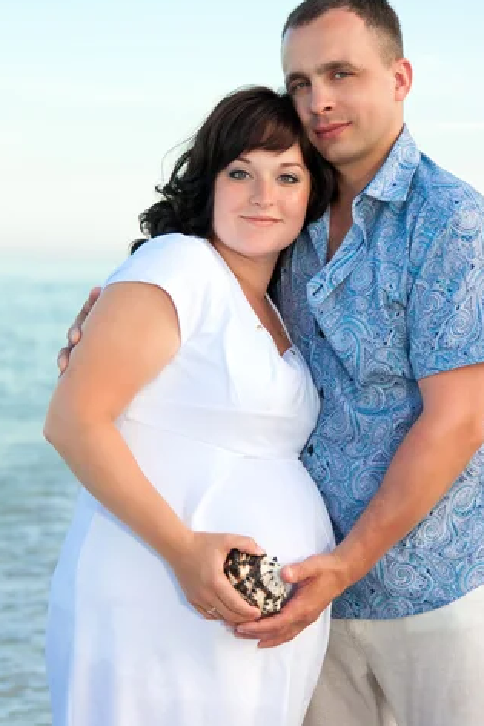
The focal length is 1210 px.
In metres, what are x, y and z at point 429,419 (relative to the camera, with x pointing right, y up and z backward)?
(0.38, -0.12, -2.46)

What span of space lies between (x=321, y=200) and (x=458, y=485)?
726 mm

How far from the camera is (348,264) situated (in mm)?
2669

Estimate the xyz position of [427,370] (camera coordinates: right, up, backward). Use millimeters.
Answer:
(382, -16, -2485)

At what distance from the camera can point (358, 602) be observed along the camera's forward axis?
2.72 meters

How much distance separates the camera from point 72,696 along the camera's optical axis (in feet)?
7.93

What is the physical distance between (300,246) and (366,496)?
628mm

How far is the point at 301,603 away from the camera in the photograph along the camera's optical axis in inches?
95.4

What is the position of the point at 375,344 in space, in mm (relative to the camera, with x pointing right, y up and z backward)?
(287, 40, -2594)

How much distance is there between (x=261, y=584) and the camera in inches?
92.5

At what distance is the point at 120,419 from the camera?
2524 millimetres

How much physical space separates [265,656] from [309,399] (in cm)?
57

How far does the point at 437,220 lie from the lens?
251 cm

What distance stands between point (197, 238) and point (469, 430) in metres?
0.71

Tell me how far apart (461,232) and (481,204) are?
3.7 inches

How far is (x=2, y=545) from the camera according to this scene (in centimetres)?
723

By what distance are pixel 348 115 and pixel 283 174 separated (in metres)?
0.20

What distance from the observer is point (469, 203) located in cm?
250
